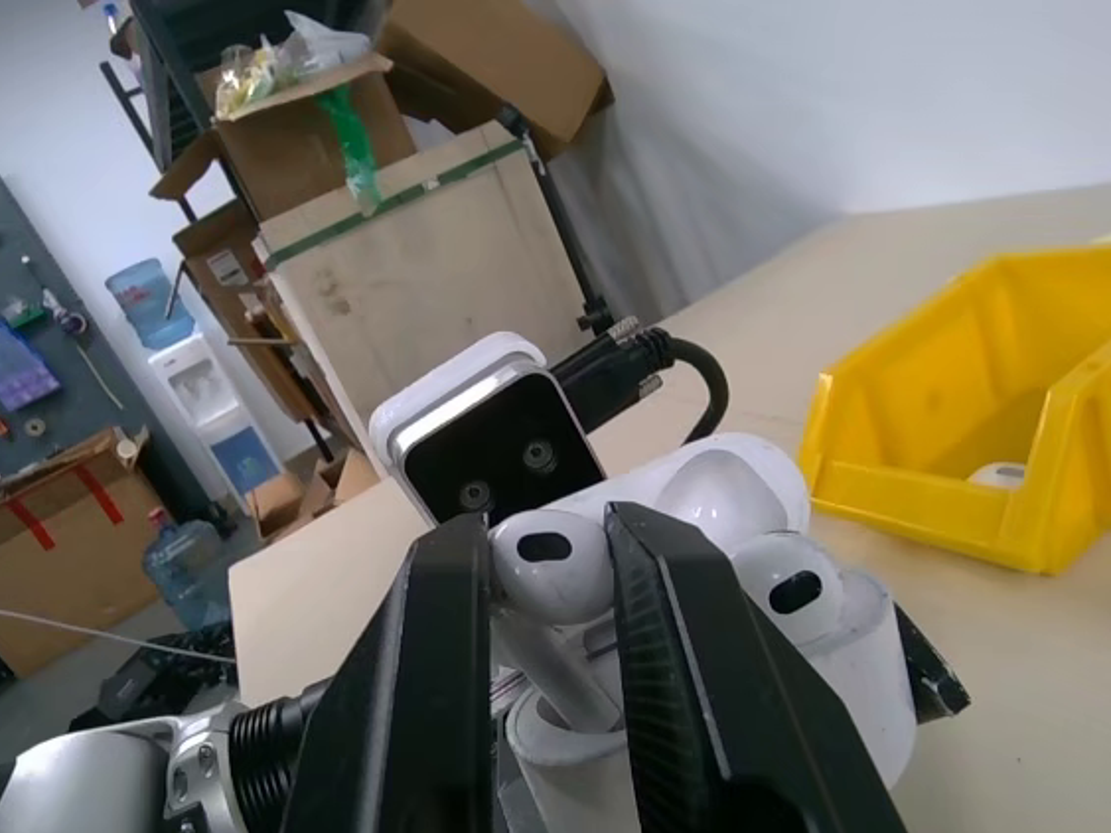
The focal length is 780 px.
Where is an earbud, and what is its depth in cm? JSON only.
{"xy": [551, 561], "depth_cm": 9.4}
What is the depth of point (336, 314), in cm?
128.4
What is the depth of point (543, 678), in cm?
11.5
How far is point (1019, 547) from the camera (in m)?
0.29
